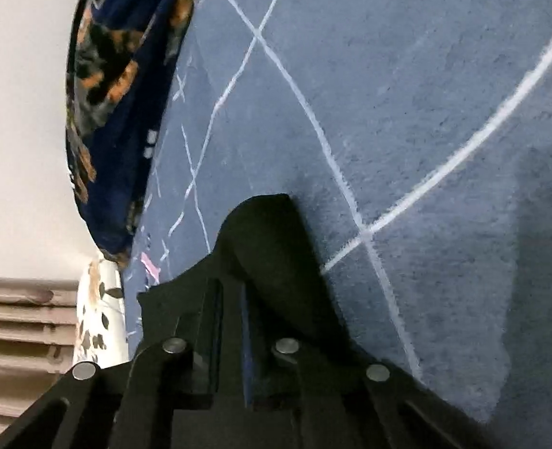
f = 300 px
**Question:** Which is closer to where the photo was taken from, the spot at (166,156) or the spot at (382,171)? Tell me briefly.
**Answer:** The spot at (382,171) is the nearer one.

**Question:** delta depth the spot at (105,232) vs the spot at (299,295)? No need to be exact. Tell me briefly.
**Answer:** 43 centimeters.

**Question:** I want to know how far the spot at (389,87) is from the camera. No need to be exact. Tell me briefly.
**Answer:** 7 centimeters, roughly.

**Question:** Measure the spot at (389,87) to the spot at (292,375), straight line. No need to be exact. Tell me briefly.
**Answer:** I'd say 8 centimeters.

